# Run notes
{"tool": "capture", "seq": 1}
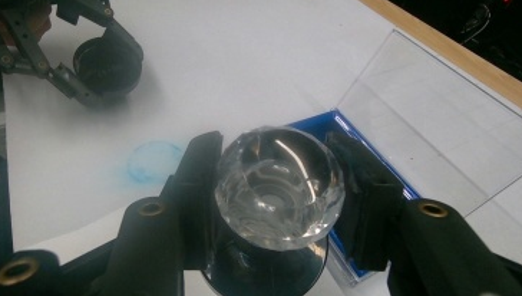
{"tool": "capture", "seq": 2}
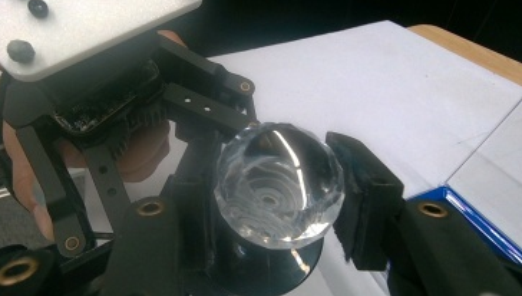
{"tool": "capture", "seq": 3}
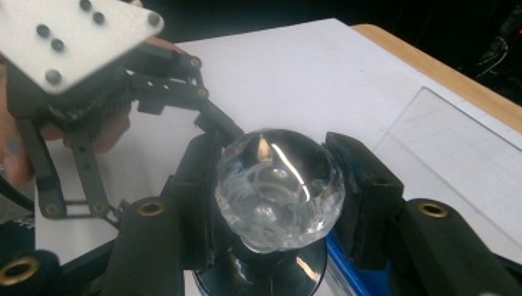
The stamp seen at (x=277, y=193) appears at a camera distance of 7.9 cm.
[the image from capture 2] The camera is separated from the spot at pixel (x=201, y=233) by 7.7 cm.
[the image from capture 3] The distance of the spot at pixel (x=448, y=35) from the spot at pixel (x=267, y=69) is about 126.8 cm.
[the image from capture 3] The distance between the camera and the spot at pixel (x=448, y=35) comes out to 135.3 cm.
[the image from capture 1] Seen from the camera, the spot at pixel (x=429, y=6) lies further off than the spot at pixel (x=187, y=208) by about 128.8 cm.
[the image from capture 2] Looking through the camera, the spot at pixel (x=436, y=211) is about 7.2 cm away.
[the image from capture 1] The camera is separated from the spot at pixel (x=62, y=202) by 21.9 cm.
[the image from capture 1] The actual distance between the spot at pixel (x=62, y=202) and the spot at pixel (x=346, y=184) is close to 21.6 cm.
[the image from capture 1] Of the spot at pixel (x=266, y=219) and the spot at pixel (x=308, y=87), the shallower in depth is the spot at pixel (x=266, y=219).
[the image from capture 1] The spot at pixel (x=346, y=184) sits 8.5 cm from the camera.
